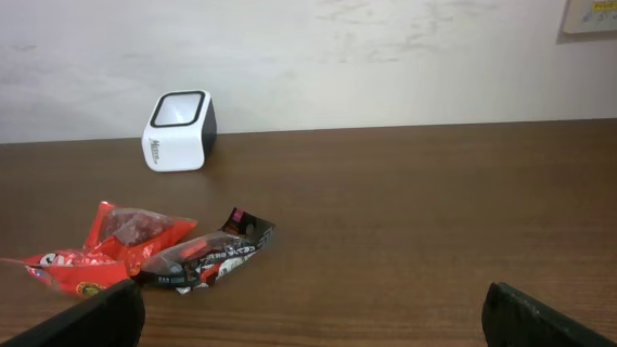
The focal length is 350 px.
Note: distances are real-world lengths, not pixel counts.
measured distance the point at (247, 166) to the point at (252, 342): 295 mm
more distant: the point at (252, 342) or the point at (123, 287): The point at (252, 342)
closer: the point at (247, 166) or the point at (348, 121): The point at (247, 166)
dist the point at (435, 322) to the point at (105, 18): 633 mm
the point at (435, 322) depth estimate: 275 mm
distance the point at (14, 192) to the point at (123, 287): 585 mm
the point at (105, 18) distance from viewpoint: 564 mm
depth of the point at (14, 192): 522 mm
